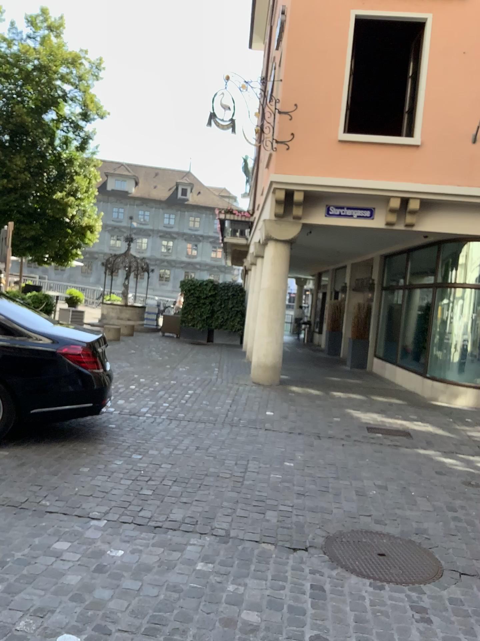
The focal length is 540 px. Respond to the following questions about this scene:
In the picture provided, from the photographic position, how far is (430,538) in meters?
3.67

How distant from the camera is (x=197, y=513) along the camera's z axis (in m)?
3.71

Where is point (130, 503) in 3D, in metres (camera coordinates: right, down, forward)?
(-0.78, 1.30, 3.79)

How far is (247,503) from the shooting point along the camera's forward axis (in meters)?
3.96

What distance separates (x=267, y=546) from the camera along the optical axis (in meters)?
3.32

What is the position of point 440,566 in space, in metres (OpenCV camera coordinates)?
(1.22, 1.51, 3.28)

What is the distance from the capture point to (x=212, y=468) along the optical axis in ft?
15.3

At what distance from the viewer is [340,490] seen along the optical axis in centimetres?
436

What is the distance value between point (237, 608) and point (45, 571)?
103 cm

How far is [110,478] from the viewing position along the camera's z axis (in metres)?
4.25

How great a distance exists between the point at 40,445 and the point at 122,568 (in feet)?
7.70

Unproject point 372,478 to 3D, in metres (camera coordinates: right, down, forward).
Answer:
(1.15, 1.39, 4.69)

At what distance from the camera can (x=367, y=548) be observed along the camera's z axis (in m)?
3.44

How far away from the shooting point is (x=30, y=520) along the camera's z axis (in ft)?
11.1
